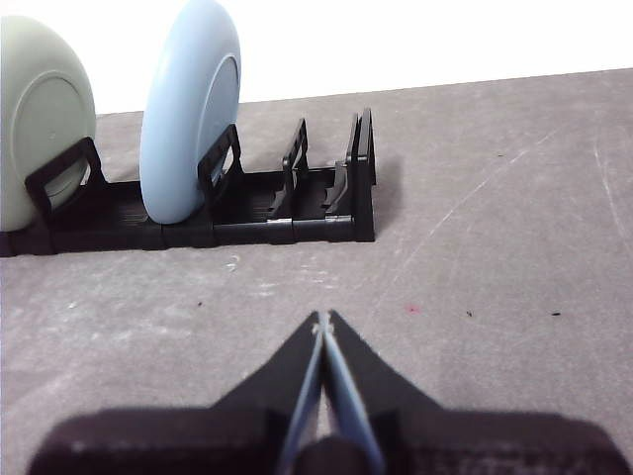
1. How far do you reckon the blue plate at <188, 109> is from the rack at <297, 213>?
13.4 centimeters or so.
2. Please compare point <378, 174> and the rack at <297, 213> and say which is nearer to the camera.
Pretty sure it's the rack at <297, 213>.
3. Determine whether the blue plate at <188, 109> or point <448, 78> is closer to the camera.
I'd say the blue plate at <188, 109>.
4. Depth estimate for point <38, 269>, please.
Estimated at 40.7 centimeters.
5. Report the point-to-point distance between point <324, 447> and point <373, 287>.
Straight line: 22.0 centimeters.
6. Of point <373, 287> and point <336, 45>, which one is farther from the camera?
Probably point <336, 45>.
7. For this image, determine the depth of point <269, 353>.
I'd estimate 28.6 centimeters.
